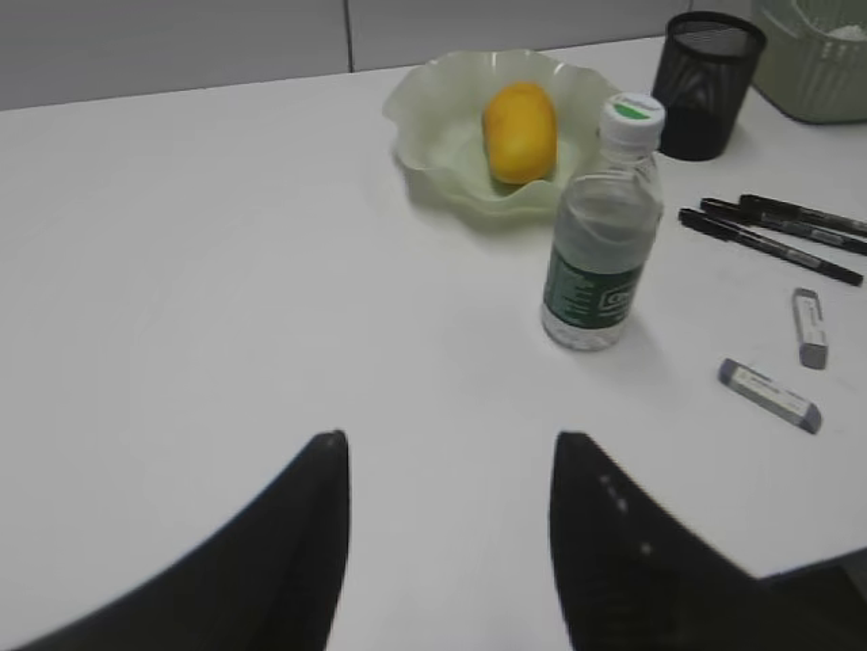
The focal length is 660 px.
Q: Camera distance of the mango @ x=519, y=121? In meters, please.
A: 0.546 meters
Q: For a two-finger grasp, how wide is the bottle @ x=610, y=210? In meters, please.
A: 0.056 meters
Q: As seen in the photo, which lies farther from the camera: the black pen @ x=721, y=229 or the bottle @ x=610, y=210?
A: The black pen
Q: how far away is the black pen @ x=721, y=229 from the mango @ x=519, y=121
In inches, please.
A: 7.1 inches
